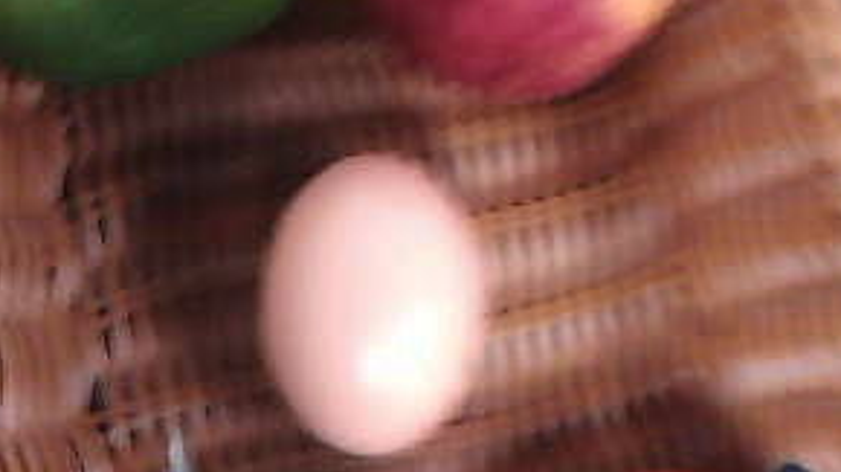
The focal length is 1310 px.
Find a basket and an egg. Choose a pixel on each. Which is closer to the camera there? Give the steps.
Basket: at (729, 299), depth ≈ 28.6 cm
Egg: at (375, 276), depth ≈ 24.9 cm
Compare the depths: 24.9 < 28.6
Closer: egg
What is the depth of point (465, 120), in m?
0.298
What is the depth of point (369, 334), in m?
0.248
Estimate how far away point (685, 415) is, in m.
0.292
